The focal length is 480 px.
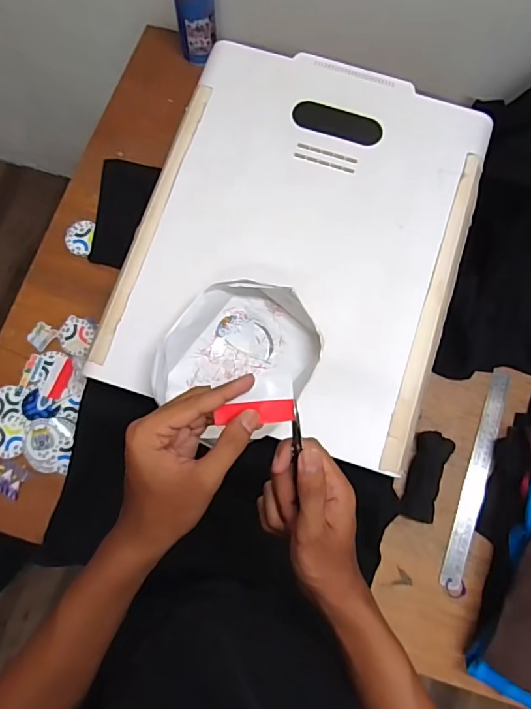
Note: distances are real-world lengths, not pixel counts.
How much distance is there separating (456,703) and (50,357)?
1391 millimetres

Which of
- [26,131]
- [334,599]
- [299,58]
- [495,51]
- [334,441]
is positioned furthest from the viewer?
[26,131]

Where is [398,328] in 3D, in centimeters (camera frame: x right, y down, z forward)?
(16.2, -3.1, 58.3)

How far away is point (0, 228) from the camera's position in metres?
1.674

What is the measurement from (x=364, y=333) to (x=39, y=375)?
0.494 metres

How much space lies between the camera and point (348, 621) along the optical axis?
372mm

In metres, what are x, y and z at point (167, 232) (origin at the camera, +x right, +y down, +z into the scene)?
(-0.125, -0.155, 0.611)

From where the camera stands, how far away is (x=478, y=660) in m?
0.616

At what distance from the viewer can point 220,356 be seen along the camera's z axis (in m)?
0.568

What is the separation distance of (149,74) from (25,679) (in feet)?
2.961

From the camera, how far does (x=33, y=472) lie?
69.5cm

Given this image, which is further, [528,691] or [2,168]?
[2,168]

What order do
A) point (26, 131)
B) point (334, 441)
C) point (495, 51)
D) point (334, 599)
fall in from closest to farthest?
point (334, 599)
point (334, 441)
point (495, 51)
point (26, 131)

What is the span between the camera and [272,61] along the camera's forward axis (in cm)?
66.5

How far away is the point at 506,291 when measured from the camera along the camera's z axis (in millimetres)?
685

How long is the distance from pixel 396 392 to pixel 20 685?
0.442 meters

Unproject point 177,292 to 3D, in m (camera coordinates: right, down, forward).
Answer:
(-0.109, -0.076, 0.593)

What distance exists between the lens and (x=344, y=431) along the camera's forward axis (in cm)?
56.2

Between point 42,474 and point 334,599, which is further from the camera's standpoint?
point 42,474

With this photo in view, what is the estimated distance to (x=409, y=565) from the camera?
2.237 feet

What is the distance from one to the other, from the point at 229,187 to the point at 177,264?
12.4 centimetres

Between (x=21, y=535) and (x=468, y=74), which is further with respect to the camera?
(x=468, y=74)

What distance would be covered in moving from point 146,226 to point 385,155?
1.077 ft
